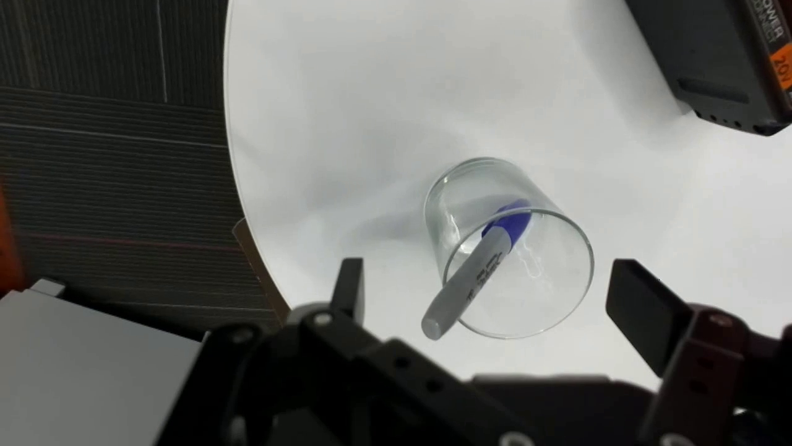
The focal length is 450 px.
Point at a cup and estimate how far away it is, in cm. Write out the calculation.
Pixel: (537, 307)
Edge pixels: (466, 161), (547, 329)
Apparent span = √((547 − 466)² + (329 − 161)²) = 187 px
Actual span ≈ 11.8 cm
Distance from the camera = focal length × actual span / apparent span = 450 × 11.8 / 187 = 28.4 cm
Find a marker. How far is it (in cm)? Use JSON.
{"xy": [502, 233], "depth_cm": 27.0}
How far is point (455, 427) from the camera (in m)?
0.07
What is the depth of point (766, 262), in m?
0.37
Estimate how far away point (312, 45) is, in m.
0.26
